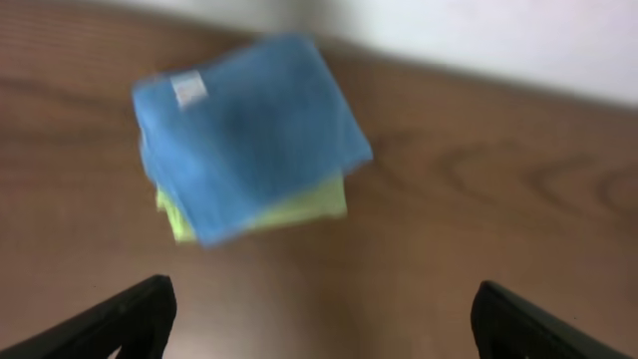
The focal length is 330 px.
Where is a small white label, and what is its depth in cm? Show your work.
Pixel: (186, 92)
Opposite edges: (174, 94), (203, 82)
Size in the image = sqrt((203 - 174)^2 + (94 - 82)^2) = 31 px
Real size ≈ 2.1 cm
Depth = focal length * real size / size in the image = 330 * 2.1 / 31 = 22.4 cm
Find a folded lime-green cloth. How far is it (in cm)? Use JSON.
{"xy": [299, 207], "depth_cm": 27.4}
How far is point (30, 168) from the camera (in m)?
0.257
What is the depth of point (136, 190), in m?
0.270
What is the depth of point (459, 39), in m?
0.351
